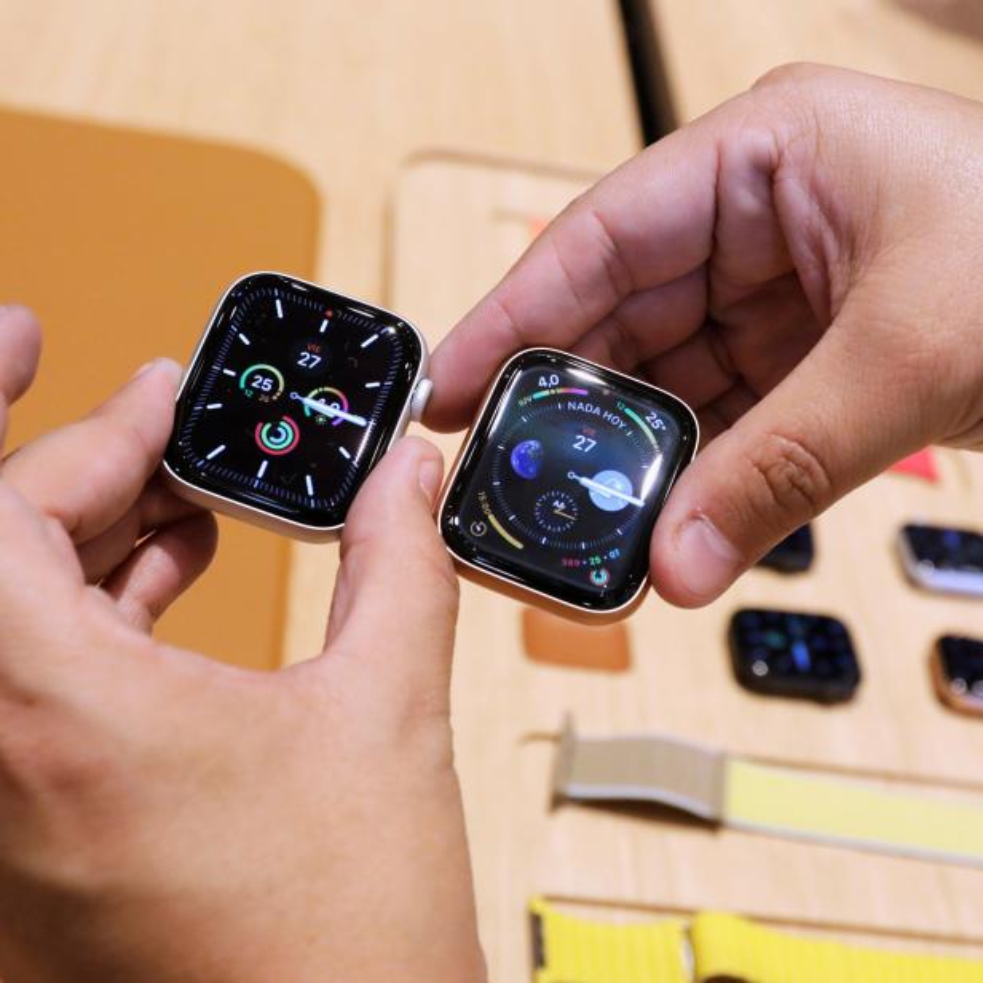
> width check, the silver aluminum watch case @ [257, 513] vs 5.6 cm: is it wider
No.
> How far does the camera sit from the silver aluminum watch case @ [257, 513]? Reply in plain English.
Maybe 27.1 cm.
